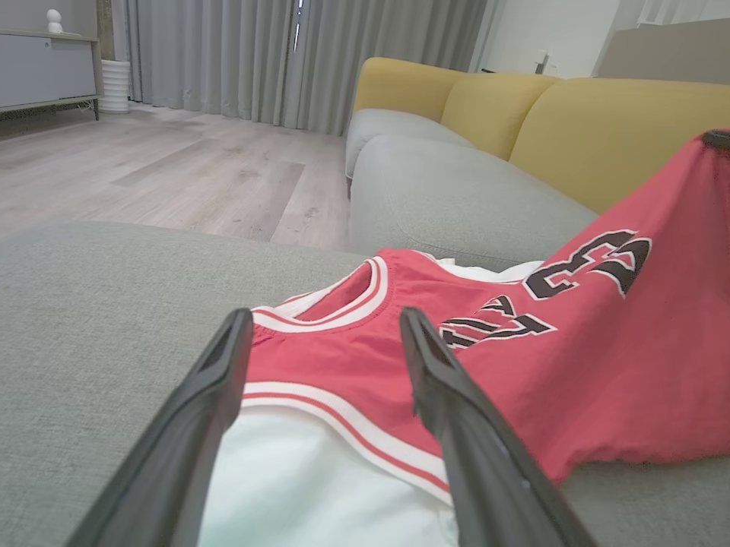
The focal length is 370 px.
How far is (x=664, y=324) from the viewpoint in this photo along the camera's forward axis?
9.91 inches

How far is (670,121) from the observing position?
34.53 inches

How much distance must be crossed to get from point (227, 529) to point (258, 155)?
237.4cm

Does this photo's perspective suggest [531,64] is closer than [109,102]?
Yes

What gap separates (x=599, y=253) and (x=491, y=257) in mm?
348

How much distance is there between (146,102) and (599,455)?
4.019 m

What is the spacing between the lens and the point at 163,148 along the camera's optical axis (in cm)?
201.7

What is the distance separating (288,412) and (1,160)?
2013 millimetres

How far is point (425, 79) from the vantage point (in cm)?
253.0

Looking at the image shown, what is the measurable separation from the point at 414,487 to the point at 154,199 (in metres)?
1.505

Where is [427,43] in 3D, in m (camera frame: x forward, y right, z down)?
(3.207, 0.513, -1.906)

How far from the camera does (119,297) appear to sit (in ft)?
0.846

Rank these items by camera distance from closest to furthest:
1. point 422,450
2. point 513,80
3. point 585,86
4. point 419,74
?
1. point 422,450
2. point 585,86
3. point 513,80
4. point 419,74

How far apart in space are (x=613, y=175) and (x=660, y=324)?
91.7cm

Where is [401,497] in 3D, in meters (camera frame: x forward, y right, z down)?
(0.160, 0.016, 0.098)

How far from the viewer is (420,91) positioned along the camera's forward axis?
2.562 meters

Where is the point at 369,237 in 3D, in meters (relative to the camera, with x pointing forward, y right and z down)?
(0.740, 0.008, -0.070)

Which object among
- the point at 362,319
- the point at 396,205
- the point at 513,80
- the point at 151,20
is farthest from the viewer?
the point at 151,20

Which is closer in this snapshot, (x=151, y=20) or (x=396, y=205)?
(x=396, y=205)

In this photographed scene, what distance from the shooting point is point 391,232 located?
659 mm

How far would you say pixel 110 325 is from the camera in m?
0.229

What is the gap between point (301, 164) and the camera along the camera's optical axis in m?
2.266
